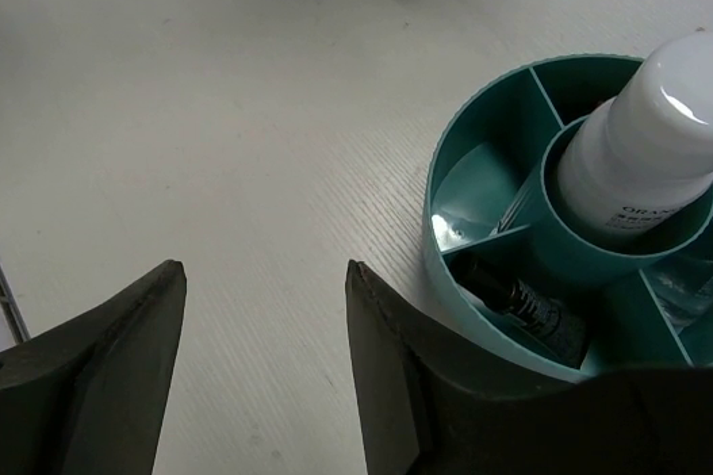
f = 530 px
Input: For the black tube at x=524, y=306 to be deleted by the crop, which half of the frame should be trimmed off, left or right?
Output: right
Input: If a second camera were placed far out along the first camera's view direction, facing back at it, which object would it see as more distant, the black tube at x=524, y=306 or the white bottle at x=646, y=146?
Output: the white bottle
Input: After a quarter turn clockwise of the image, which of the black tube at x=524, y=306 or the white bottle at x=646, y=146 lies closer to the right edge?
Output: the white bottle
